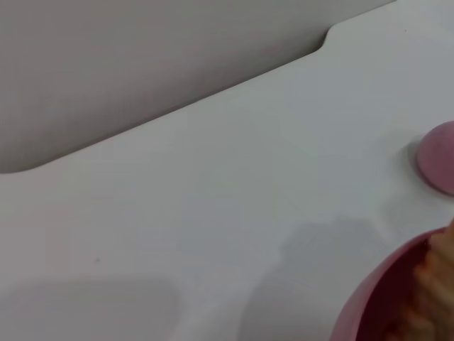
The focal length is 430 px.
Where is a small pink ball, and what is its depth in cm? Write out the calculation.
Pixel: (435, 150)
Edge pixels: (435, 128), (435, 187)
Span in pixels = 187 - 128 = 59 px
Physical span: about 4.9 cm
Distance = focal length * physical span / span in pixels = 430 * 4.9 / 59 = 35.7 cm
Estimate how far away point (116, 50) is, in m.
0.314
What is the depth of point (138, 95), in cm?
36.1
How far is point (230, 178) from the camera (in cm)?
33.1
